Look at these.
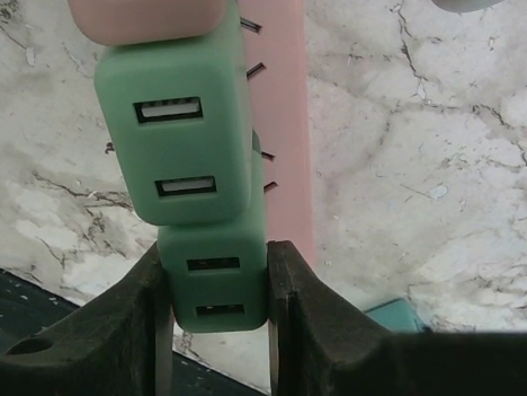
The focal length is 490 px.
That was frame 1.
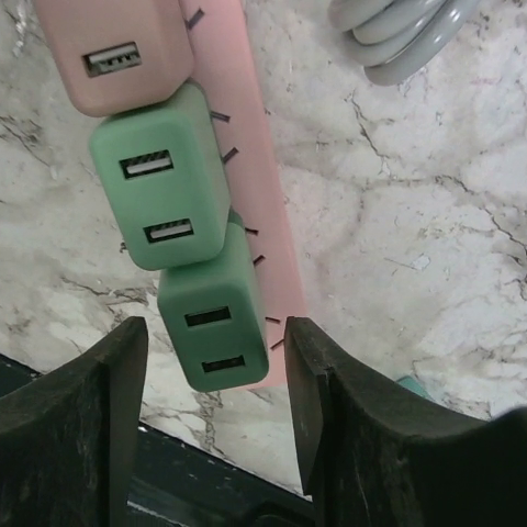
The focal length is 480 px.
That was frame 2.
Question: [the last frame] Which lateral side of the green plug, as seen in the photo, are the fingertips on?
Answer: right

